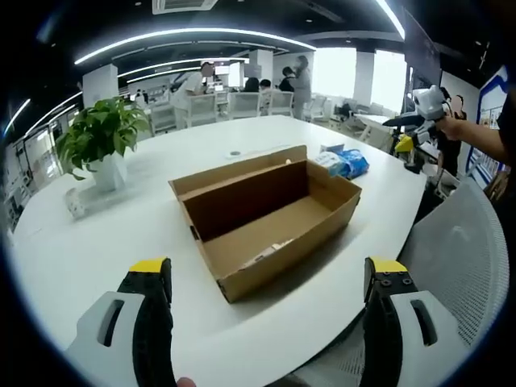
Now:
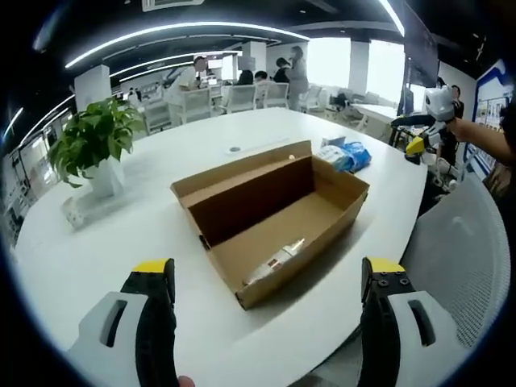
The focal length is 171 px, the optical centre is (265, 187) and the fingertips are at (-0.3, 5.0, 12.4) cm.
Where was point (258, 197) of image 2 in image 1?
[251, 196]
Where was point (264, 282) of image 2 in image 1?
[248, 275]
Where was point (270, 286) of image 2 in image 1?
[255, 280]
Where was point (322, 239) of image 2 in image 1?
[309, 238]
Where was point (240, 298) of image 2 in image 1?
[223, 287]
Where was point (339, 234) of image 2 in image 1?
[331, 235]
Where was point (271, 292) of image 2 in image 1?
[256, 287]
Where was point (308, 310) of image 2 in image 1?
[294, 308]
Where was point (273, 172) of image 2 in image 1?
[266, 174]
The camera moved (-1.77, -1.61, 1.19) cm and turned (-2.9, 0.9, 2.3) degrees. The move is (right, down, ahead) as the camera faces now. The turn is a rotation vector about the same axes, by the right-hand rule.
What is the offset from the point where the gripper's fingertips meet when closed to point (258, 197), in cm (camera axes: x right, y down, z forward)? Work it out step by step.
In image 1: (251, 196)
Lens distortion: small
Corrected for the turn = (251, 196) rotated by (2.9, -0.9, -2.3) degrees = (249, 188)
Shift in x = 249 - 258 = -9 px, too small to triangulate
Depth by eye ≈ 32.3 cm
Right of the camera = (x - centre x) × depth / focal length = (258 - 265) × 32.3 / 171 = -1.3 cm
Down from the camera = (y - centre y) × depth / focal length = (197 - 187) × 32.3 / 171 = 1.9 cm
Offset = (right, down, depth) - fingertips = (-1.3, 1.9, 32.3) - (-0.3, 5.0, 12.4) = (-1.0, -3.1, 19.9) cm
Is that point where the fingertips would close? no
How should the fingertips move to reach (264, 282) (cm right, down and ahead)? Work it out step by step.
In image 1: (248, 275)
Lens distortion: too large to triangulate
Depth by eye ≈ 17.4 cm
Right of the camera ≈ 0.0 cm
Down from the camera ≈ 10.9 cm
Offset = (right, down, depth) - fingertips = (0.0, 10.9, 17.4) - (-0.3, 5.0, 12.4) = (0.3, 5.9, 5.0) cm
Is that point where the fingertips would close? no
